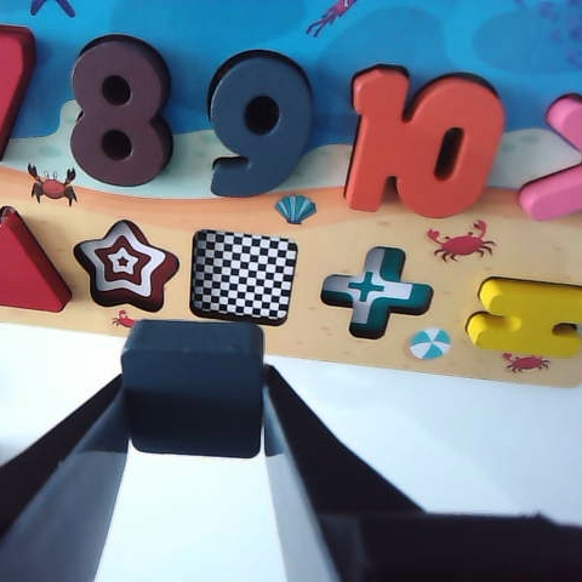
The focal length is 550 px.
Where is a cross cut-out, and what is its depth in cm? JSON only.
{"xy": [375, 294], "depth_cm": 18.3}
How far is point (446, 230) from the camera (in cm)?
16.6
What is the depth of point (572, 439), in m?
0.198
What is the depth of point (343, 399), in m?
0.199
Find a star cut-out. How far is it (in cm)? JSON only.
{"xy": [130, 272], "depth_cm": 18.7}
